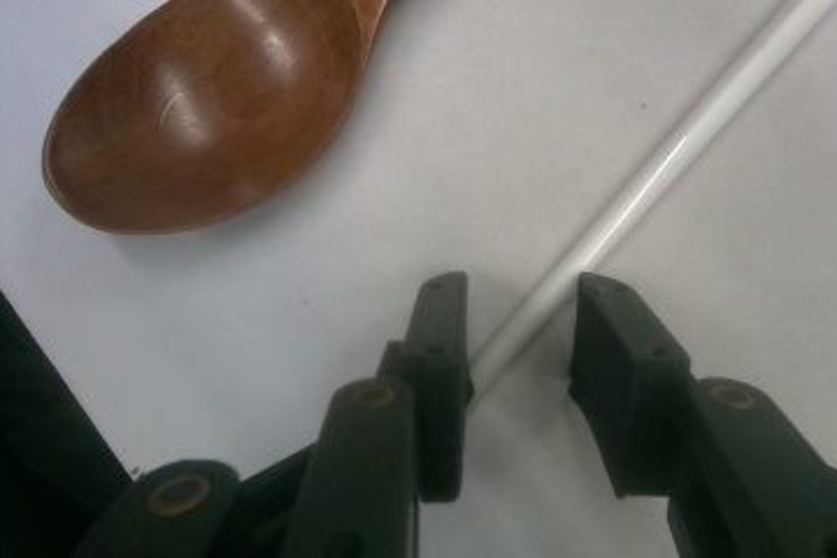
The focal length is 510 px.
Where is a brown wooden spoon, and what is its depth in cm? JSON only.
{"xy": [203, 110], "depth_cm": 9.3}
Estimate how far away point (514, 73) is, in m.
0.11
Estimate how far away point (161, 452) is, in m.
0.11
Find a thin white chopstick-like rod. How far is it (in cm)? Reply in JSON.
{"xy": [584, 261], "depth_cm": 11.1}
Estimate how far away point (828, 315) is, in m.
0.11
